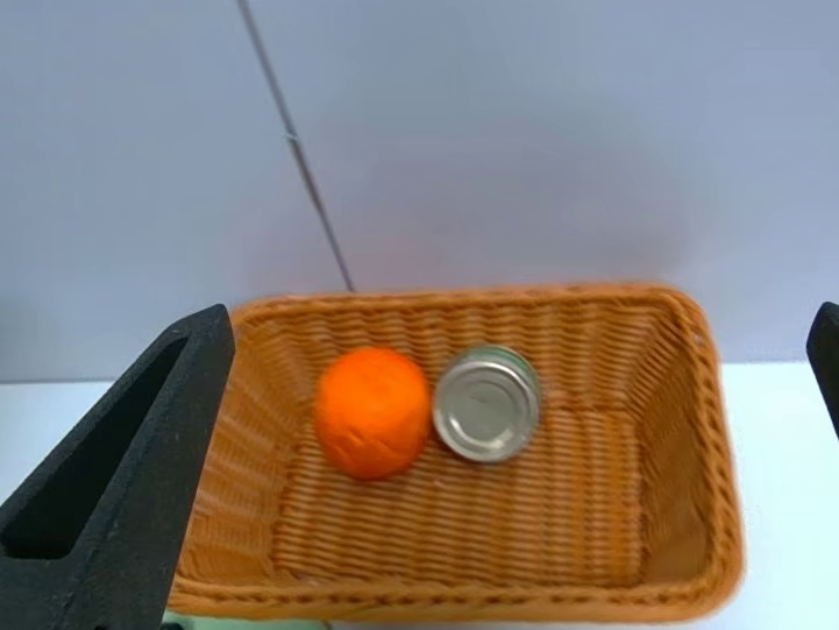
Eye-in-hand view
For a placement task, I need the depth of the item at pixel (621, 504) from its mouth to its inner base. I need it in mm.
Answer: 84
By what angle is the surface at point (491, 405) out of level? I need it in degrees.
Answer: 41
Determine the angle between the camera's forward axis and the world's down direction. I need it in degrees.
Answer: 43
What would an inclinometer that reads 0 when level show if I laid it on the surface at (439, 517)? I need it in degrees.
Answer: 2
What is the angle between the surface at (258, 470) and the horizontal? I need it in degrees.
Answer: 68
